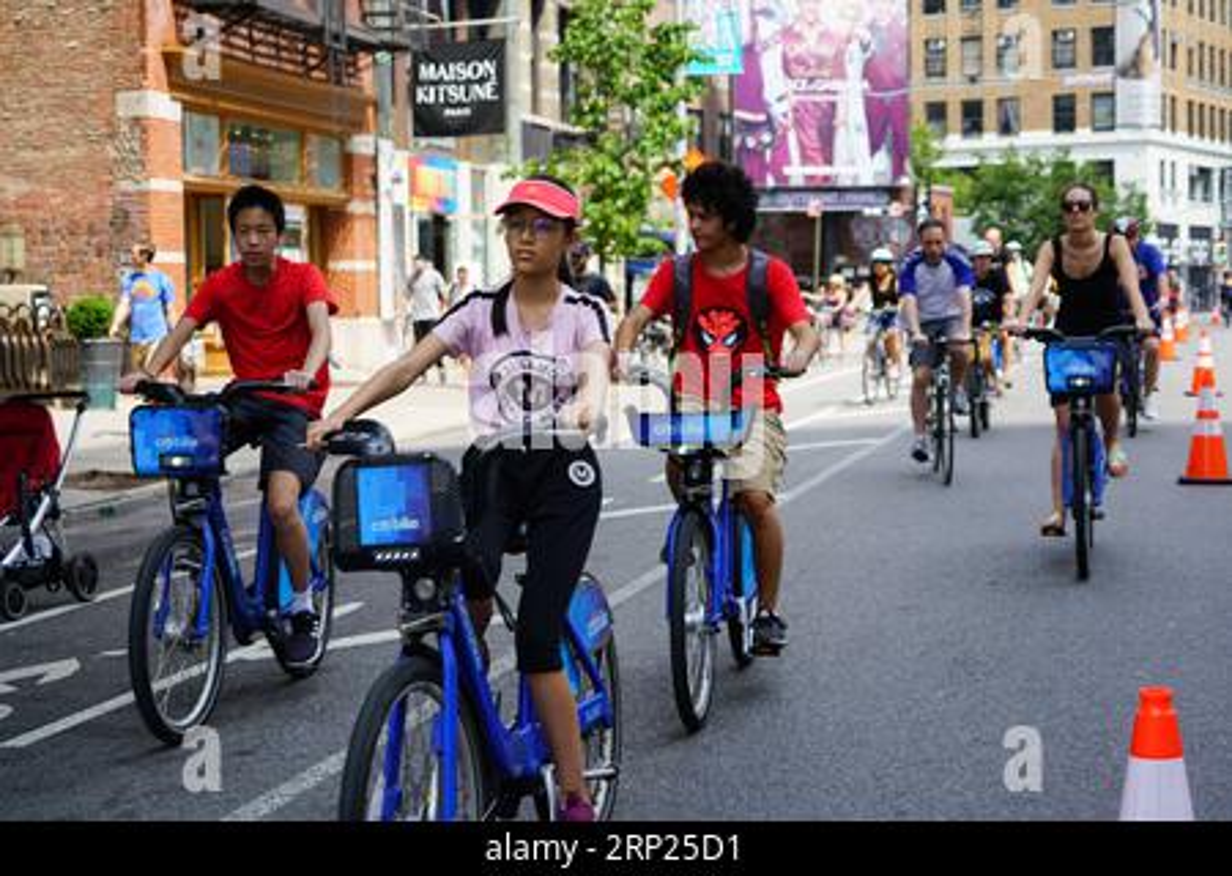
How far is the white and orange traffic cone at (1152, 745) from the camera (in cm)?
413.3
